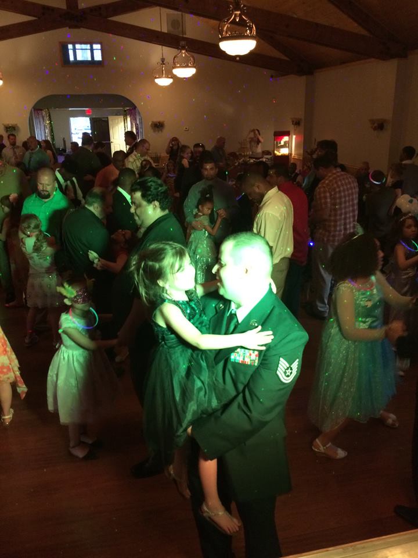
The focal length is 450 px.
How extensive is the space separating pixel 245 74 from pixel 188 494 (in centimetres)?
1331

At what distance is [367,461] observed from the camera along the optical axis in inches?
100

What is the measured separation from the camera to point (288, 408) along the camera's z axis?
3.07m

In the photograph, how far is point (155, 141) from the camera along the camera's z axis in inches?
514

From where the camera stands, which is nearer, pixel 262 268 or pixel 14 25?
pixel 262 268

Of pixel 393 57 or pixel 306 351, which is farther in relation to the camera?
pixel 393 57

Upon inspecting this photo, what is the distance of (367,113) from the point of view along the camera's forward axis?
8984mm

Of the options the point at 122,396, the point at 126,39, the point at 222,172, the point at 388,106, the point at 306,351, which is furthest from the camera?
the point at 126,39

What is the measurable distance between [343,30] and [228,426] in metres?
7.96

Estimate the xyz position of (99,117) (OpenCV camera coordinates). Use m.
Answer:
(-3.38, -4.98, 13.98)

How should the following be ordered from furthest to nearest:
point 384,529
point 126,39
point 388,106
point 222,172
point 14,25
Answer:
point 126,39
point 14,25
point 388,106
point 222,172
point 384,529

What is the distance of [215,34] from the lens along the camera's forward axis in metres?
12.2

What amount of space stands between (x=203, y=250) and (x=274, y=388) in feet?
9.85

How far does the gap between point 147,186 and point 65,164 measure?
11.0ft

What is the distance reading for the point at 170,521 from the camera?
7.16 feet

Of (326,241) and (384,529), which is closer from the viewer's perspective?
(384,529)

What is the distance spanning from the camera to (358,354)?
2391mm

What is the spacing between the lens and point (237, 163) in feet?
29.9

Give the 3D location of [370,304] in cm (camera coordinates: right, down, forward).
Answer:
(84, 13, 234)

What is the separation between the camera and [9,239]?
4695mm

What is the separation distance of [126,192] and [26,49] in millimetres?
10263

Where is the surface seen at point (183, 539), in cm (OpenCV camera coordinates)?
(-12, 120, 209)

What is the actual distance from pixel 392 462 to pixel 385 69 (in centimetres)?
774
